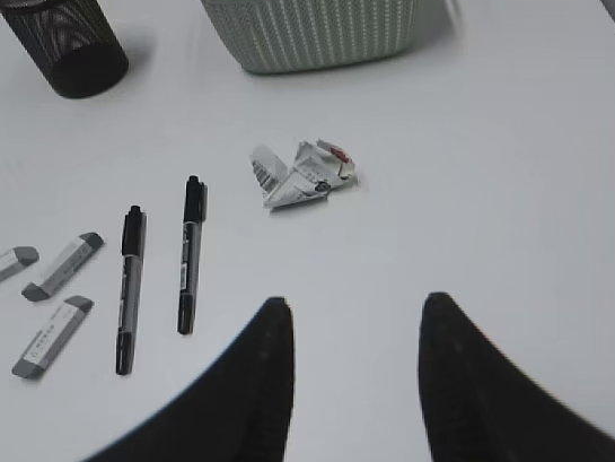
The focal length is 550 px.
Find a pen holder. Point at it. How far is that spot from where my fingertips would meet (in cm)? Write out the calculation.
Where the fingertips would meet: pixel (357, 341), depth ≈ 12.1 cm
Pen holder: pixel (67, 36), depth ≈ 49.4 cm
Ahead = object depth - fingertip depth = 49.4 - 12.1 = 37.3 cm
Right of the fingertips ≈ -26.0 cm
Down from the fingertips ≈ -19.1 cm
Distance = √(ahead² + right² + down²) = √(37.3² + (-26.0)² + (-19.1)²) = 49.3 cm
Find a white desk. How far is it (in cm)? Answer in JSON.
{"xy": [542, 200], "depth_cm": 41.2}
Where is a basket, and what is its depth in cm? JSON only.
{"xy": [310, 17], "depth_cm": 47.0}
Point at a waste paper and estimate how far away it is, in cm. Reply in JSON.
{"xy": [299, 174], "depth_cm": 43.2}
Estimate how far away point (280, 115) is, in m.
0.495
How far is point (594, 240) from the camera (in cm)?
38.9
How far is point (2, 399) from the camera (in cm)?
36.3
